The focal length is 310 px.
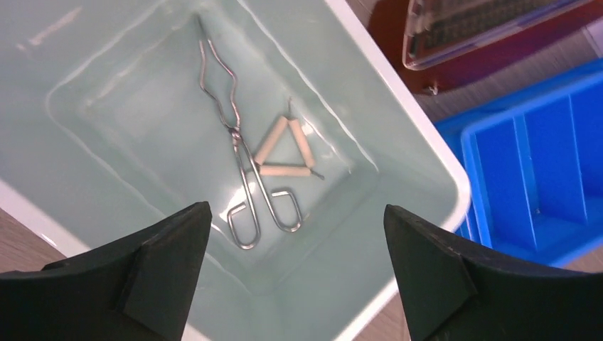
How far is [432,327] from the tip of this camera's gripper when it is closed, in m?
0.08

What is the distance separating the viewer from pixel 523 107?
0.30 meters

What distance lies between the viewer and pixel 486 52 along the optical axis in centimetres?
24.0

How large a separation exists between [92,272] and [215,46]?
0.28 metres

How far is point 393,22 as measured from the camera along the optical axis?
0.989 feet

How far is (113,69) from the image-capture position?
0.27m

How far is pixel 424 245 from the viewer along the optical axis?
0.10 meters

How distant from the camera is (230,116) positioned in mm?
312

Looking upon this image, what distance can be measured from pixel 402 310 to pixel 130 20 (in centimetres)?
43.4

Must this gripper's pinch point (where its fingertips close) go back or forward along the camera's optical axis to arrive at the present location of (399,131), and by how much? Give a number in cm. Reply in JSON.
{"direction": "forward", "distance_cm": 8.1}

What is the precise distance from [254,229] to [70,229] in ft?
0.61

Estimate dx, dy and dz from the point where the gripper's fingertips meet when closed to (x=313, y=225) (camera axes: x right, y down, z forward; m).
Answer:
(0.017, 0.042, 0.192)

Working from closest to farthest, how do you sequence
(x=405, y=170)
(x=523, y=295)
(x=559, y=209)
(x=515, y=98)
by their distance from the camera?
1. (x=523, y=295)
2. (x=405, y=170)
3. (x=515, y=98)
4. (x=559, y=209)

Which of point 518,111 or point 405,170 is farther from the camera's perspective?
point 518,111

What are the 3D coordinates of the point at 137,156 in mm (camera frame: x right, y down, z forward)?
(-157, -14, 293)

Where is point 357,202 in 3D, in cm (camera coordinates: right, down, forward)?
(5.8, 3.2, 32.1)

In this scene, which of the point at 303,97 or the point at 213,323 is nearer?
the point at 213,323

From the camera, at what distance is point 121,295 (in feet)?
0.25

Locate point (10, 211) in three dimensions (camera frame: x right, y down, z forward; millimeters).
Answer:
(-145, 20, 151)

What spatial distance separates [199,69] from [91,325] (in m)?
0.27

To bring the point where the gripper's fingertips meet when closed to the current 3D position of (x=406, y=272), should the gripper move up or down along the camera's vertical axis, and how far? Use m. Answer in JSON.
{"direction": "down", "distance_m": 0.021}

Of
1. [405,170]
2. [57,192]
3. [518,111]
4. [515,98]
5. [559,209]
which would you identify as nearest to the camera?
[57,192]

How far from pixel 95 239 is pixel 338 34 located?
19.2 centimetres

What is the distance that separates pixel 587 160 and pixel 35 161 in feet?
2.01

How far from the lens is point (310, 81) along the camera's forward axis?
0.944ft

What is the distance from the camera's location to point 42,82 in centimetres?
21.7
